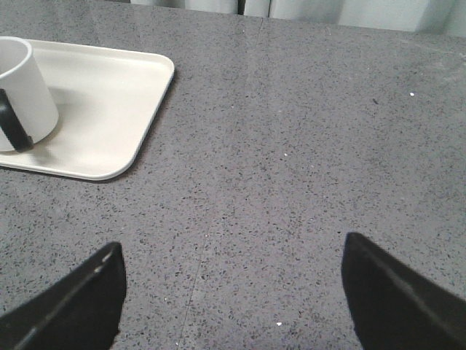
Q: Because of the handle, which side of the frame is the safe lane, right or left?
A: right
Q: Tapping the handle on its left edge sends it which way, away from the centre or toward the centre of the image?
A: toward the centre
